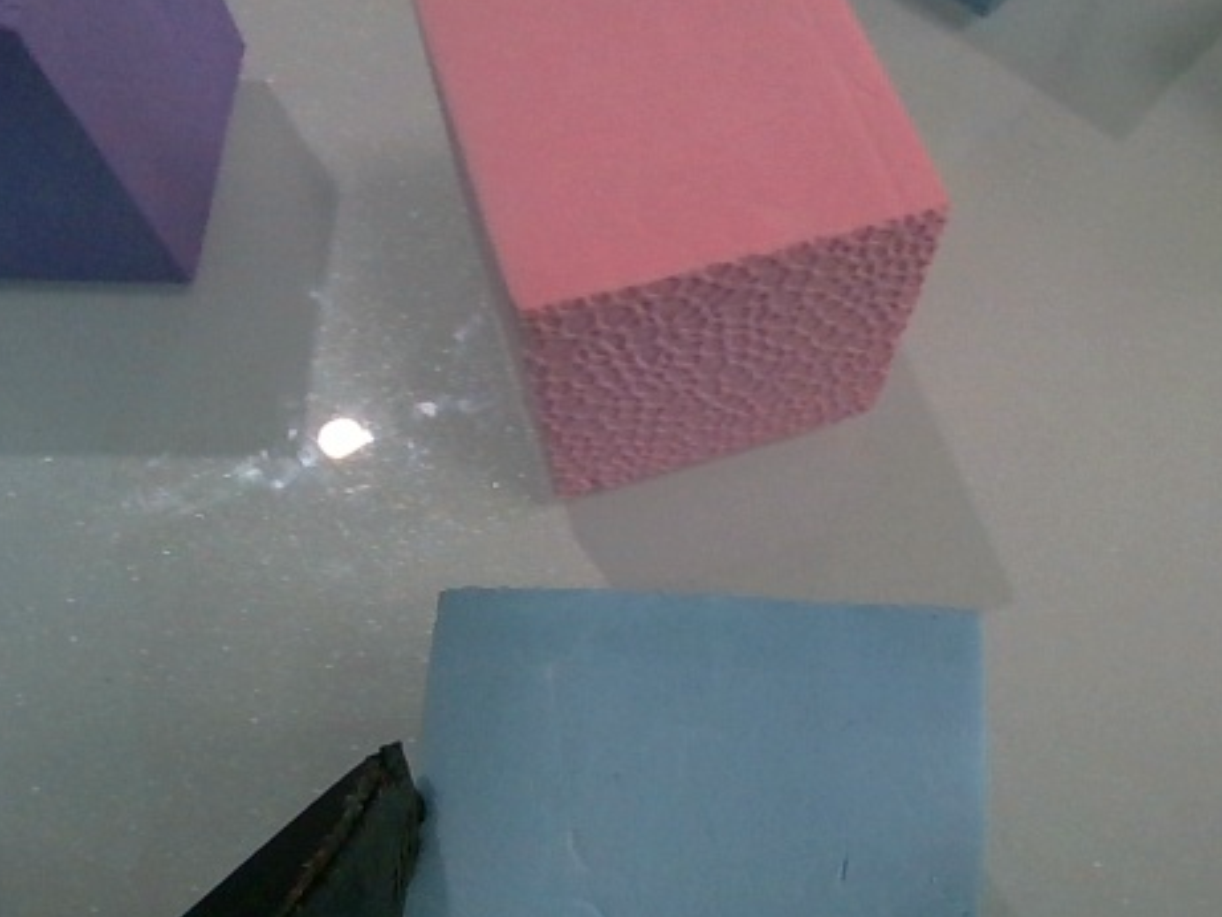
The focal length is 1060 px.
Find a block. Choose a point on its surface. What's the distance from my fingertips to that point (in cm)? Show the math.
Where the fingertips would meet: pixel (812, 736), depth ≈ 10.2 cm
Block: pixel (701, 168), depth ≈ 13.8 cm
Forward = object depth - fingertip depth = 13.8 - 10.2 = 3.6 cm
Right of the fingertips ≈ -1.1 cm
Down from the fingertips ≈ -6.7 cm
Total distance = sqrt(forward^2 + right^2 + down^2) = sqrt(3.6^2 + (-1.1)^2 + (-6.7)^2) = 7.7 cm
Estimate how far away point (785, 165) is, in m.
0.139
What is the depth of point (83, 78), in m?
0.155
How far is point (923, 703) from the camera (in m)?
0.109
